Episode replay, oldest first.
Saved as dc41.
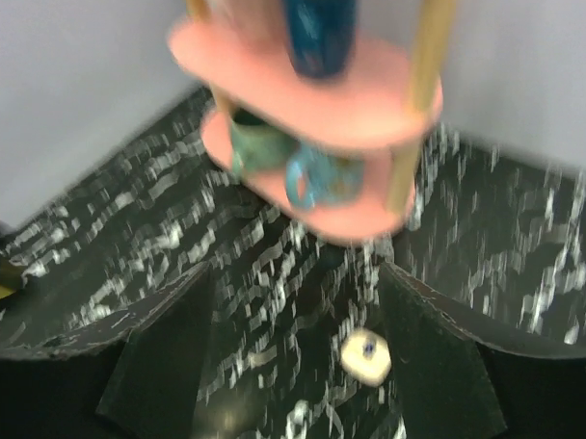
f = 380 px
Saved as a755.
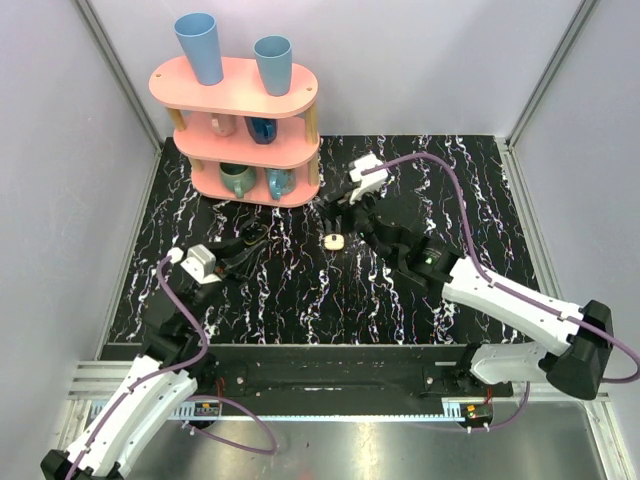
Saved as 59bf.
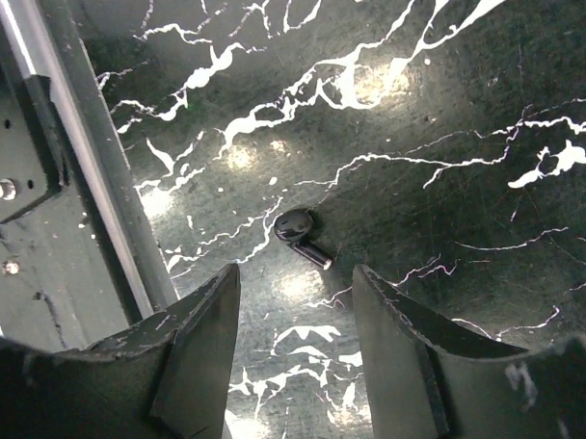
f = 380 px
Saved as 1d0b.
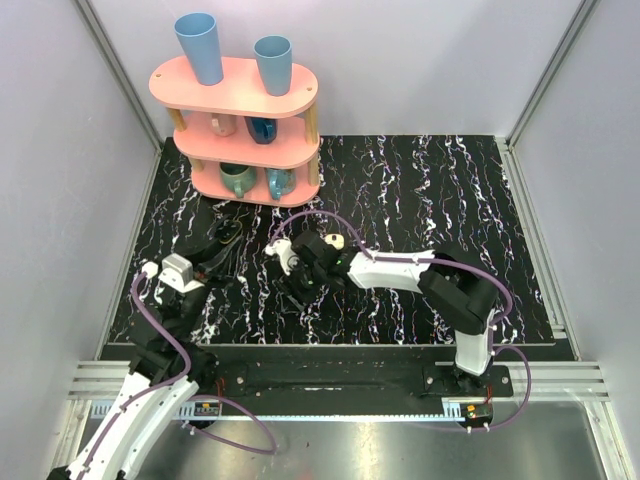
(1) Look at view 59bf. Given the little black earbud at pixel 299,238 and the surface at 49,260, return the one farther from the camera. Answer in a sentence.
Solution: Seen from the camera, of the little black earbud at pixel 299,238 and the surface at 49,260 the further one is the surface at 49,260.
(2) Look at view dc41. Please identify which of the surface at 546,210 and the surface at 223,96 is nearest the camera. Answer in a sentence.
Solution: Of the surface at 546,210 and the surface at 223,96, the camera is closer to the surface at 546,210.
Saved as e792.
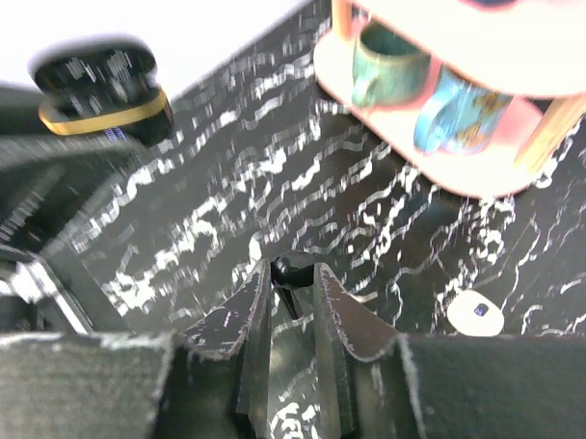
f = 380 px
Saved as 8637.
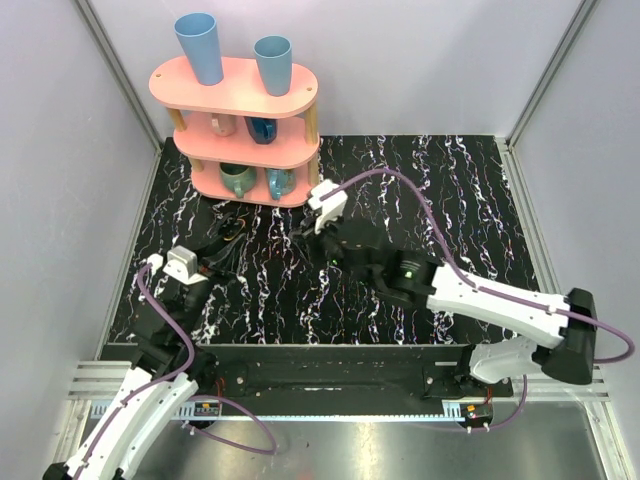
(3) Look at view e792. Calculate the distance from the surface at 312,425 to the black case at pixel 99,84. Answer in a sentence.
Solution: The segment joining the surface at 312,425 and the black case at pixel 99,84 has a length of 362 millimeters.
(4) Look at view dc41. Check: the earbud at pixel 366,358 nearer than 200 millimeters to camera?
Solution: No.
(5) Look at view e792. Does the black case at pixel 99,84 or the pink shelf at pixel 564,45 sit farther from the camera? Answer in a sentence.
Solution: Of the two, the black case at pixel 99,84 and the pink shelf at pixel 564,45, the farther is the pink shelf.
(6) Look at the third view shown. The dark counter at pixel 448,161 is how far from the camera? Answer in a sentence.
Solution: The dark counter at pixel 448,161 has a depth from the camera of 151 millimeters.
